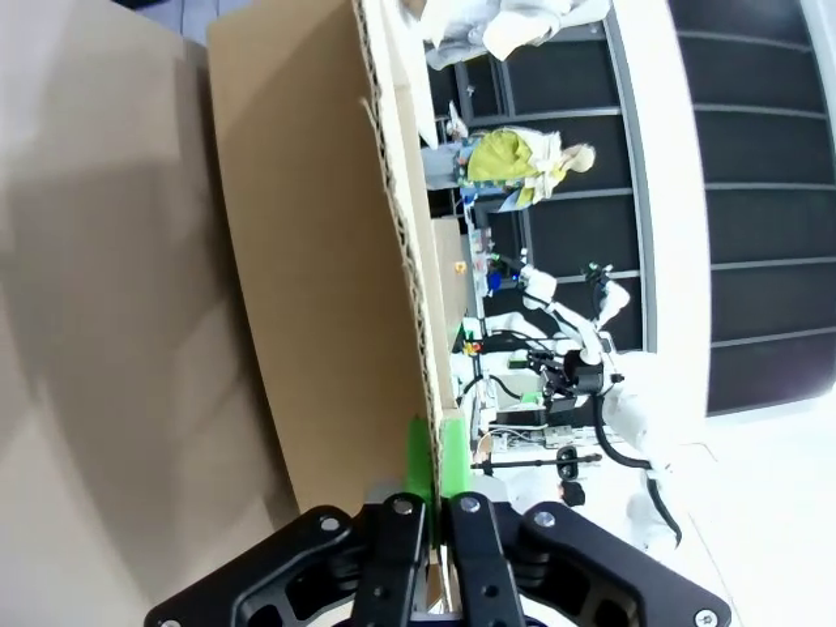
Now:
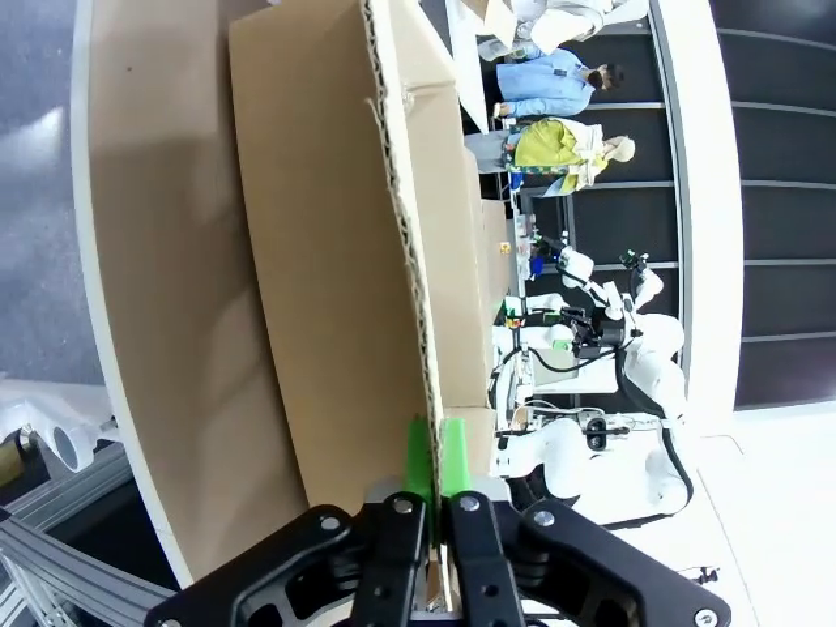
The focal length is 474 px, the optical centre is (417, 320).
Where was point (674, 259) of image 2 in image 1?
[635, 267]
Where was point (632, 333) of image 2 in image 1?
[613, 379]
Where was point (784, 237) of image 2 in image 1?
[749, 239]
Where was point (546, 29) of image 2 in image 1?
[499, 33]
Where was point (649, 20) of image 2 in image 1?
[604, 24]
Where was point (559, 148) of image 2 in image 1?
[514, 160]
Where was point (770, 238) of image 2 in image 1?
[736, 241]
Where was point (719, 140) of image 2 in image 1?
[679, 144]
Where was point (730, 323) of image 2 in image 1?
[698, 329]
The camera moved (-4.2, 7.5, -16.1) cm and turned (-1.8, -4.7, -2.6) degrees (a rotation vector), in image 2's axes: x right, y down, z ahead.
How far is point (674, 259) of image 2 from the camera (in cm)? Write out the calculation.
In image 1: (635, 267)
Lens distortion: too large to triangulate
Estimated depth ~ 463.1 cm
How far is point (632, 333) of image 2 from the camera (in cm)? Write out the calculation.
In image 1: (613, 379)
Lens distortion: too large to triangulate
Estimated depth ~ 99.5 cm
